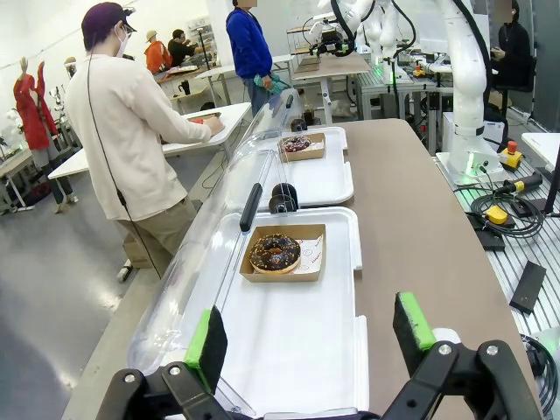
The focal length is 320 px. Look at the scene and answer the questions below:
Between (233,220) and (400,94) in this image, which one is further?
(400,94)

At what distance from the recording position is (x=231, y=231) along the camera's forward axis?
0.39 m

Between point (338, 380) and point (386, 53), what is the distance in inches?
98.06

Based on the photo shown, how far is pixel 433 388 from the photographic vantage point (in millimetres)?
77

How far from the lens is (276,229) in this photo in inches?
24.43

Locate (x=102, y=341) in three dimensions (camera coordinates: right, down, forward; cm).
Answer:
(-101.1, 72.6, 152.1)

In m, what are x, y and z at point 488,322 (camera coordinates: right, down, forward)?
(0.318, 0.164, 0.390)

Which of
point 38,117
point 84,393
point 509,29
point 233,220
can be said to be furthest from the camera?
point 38,117

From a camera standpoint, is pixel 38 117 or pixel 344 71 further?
pixel 38 117

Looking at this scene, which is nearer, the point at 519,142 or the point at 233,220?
the point at 233,220

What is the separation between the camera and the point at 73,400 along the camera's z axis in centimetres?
120.3

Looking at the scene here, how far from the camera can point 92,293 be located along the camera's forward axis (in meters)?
1.86

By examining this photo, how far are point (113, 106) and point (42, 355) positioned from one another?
1668 mm

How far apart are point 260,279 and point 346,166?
397 mm

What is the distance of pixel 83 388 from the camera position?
50.05 inches

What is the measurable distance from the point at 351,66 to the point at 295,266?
2.12 metres

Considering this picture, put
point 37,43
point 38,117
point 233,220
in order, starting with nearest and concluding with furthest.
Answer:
point 233,220
point 38,117
point 37,43

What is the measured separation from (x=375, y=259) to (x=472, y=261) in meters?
0.18

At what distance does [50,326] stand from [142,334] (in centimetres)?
198.3

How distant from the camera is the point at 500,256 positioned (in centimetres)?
65.6

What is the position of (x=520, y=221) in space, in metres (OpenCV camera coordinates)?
(0.694, 0.021, 0.731)

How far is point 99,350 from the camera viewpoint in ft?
4.84

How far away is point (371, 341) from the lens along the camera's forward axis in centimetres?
41.8
